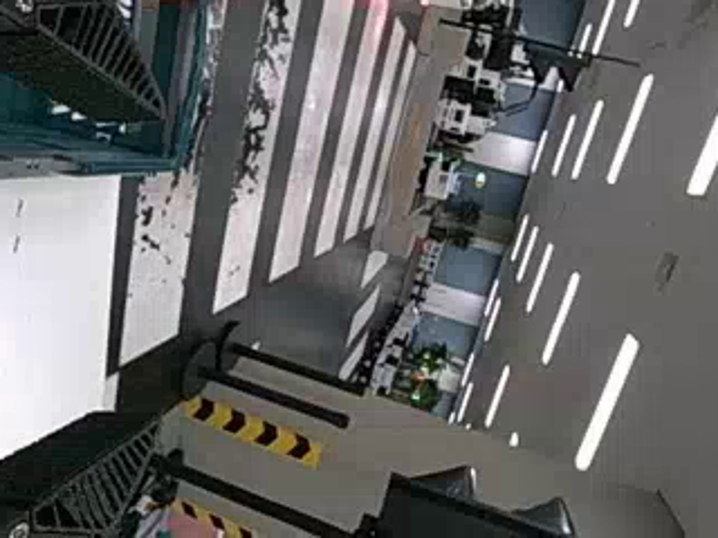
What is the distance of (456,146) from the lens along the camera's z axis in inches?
390.53

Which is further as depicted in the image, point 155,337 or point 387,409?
point 387,409

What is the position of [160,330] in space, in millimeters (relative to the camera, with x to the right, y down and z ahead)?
(-908, 283, 2199)

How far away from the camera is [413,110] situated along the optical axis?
6.678 metres

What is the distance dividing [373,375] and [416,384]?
7.150ft

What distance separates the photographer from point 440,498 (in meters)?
1.688

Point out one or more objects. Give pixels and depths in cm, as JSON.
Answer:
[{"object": "crate", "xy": [72, 158], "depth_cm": 32.4}]

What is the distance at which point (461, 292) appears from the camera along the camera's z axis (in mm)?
14849

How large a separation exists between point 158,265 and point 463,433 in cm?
205.6

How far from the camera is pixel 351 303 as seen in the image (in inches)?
257.66

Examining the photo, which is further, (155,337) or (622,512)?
(622,512)

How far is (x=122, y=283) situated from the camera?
1.827m

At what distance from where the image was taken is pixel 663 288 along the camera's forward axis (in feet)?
11.998

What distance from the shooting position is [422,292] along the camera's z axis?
14.673 meters

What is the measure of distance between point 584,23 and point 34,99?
13740 mm

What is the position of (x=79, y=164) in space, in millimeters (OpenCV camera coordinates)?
(-191, -71, 325)

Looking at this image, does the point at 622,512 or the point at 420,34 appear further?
the point at 420,34

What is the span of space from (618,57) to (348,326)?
5.757m
